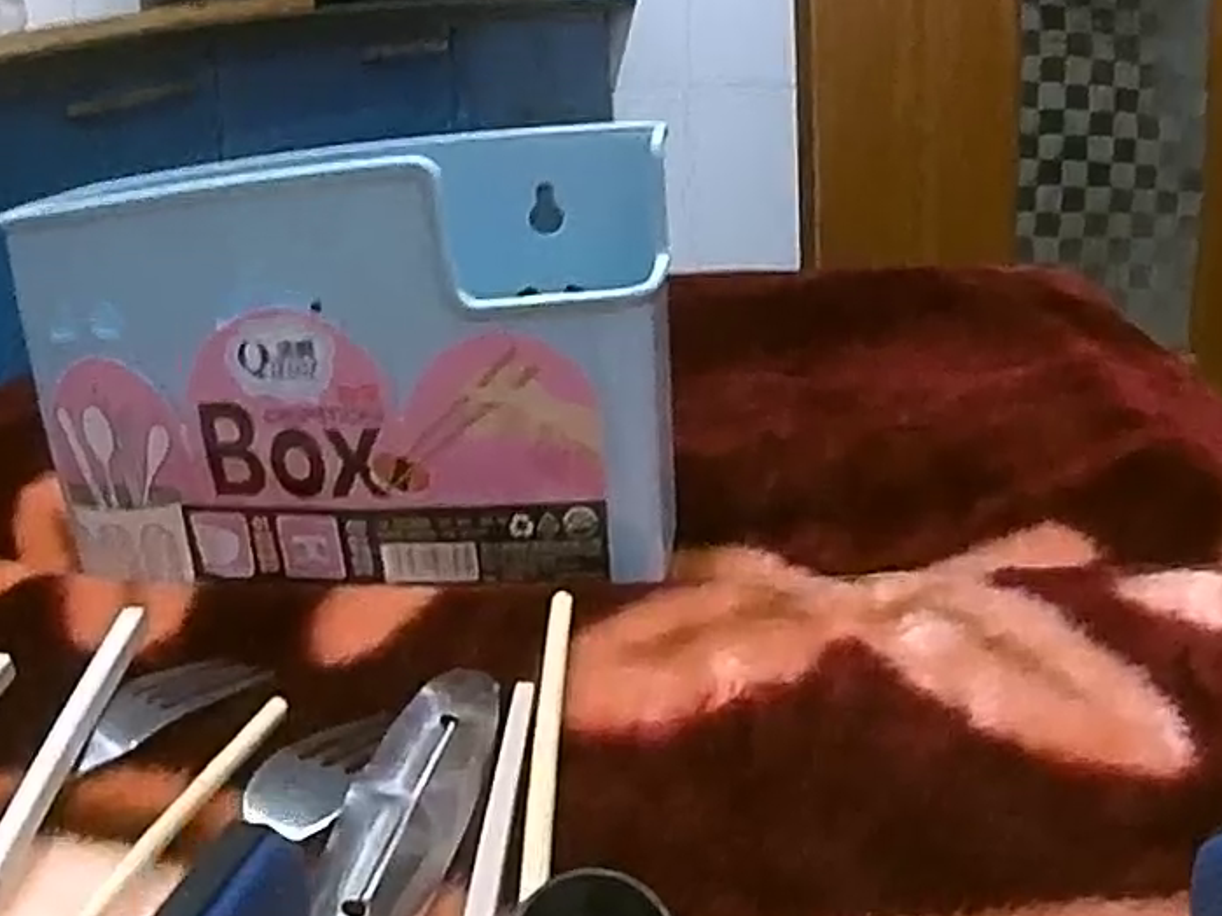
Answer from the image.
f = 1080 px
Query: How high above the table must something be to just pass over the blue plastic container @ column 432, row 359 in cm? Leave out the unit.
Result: 10.4
